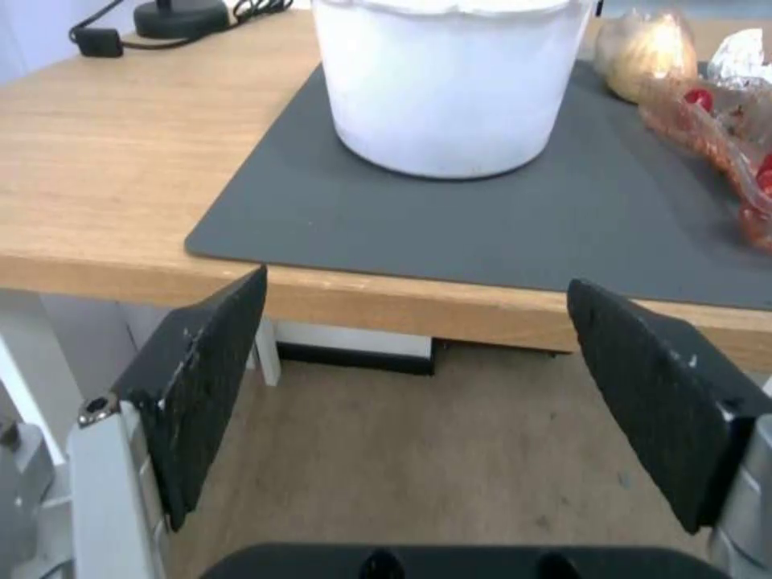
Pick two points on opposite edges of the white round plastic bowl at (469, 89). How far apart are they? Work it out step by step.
True size ~ 17.8 cm
Edges: (327, 89), (564, 89)
Size in the image = 564 - 327 = 237 px
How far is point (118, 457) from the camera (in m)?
0.07
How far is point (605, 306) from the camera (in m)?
0.11
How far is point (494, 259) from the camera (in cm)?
23.4
